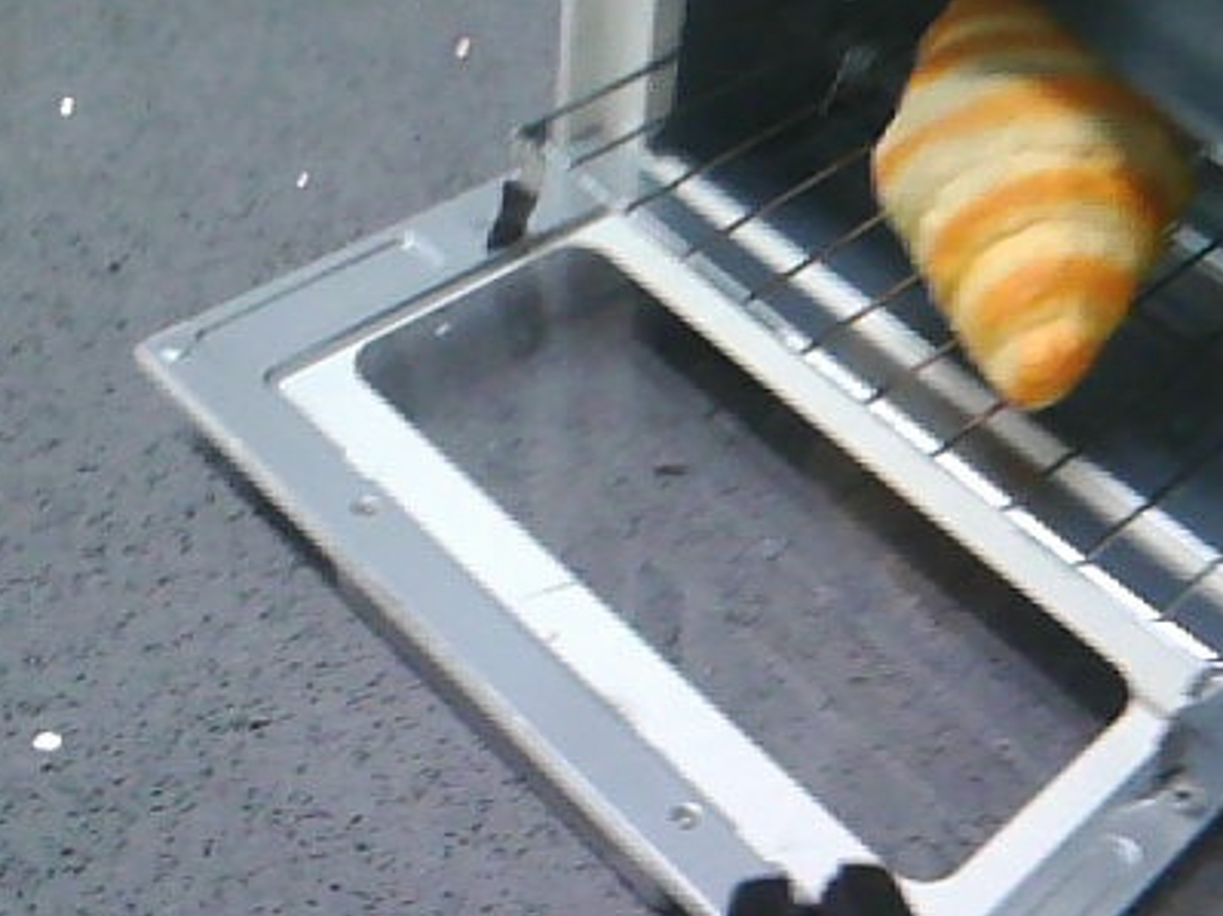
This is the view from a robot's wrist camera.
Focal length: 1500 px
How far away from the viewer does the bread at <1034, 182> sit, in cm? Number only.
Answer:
36.9
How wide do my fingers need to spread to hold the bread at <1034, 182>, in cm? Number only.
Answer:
8.1
